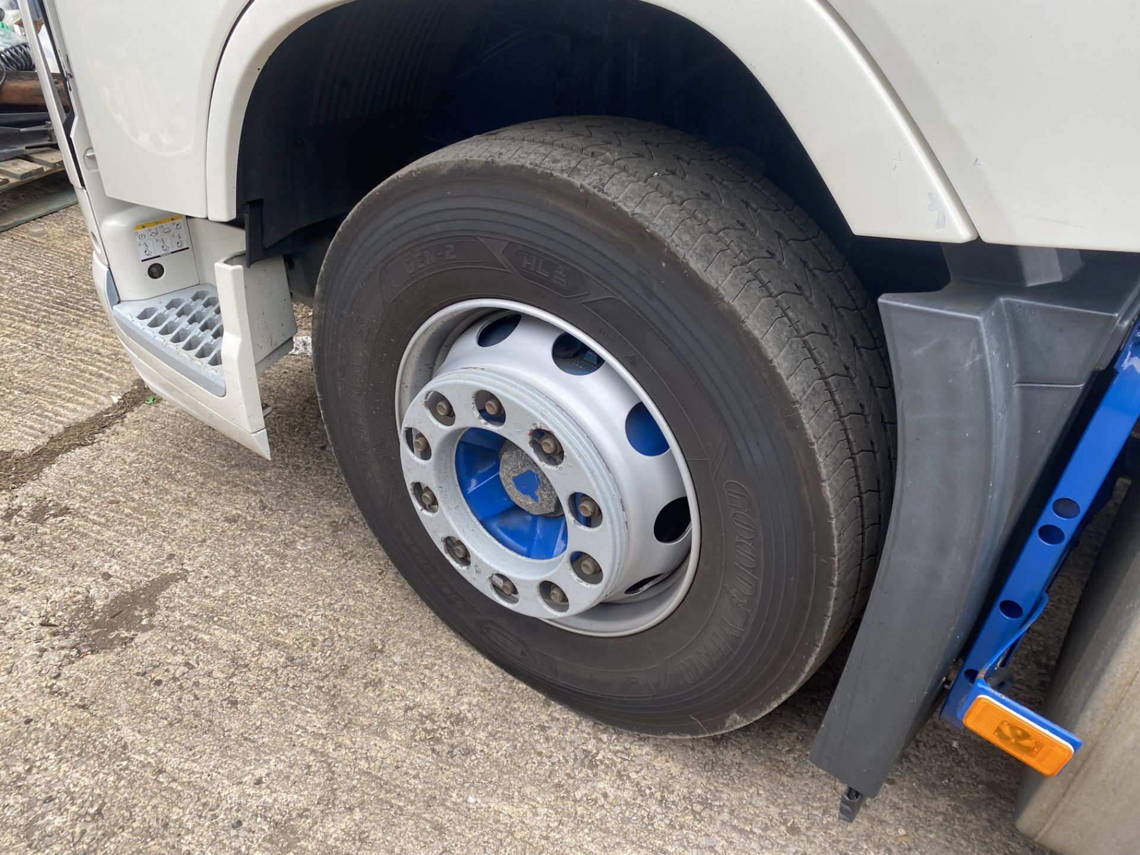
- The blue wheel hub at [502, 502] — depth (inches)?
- The blue wheel hub at [502, 502] appears at a camera distance of 70.4 inches.
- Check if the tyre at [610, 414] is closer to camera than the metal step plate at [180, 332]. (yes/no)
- Yes
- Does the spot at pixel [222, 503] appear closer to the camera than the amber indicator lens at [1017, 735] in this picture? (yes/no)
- No
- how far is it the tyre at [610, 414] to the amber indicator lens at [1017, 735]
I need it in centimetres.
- Measured in 3D, the distance from the tyre at [610, 414] to the amber indicator lens at [1017, 735] is 68.0 centimetres.
